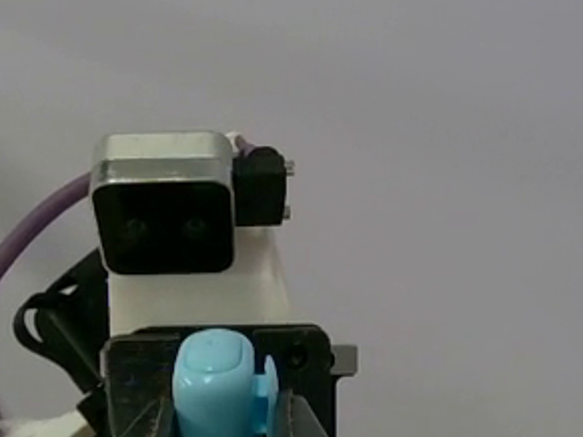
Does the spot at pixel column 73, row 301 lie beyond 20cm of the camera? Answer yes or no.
Yes.
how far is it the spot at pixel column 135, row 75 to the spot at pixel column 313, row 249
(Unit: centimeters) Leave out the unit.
20.6
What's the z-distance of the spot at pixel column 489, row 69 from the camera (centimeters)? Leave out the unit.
61.2
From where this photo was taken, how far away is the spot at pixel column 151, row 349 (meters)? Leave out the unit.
0.225
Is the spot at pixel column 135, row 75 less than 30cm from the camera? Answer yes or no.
No.
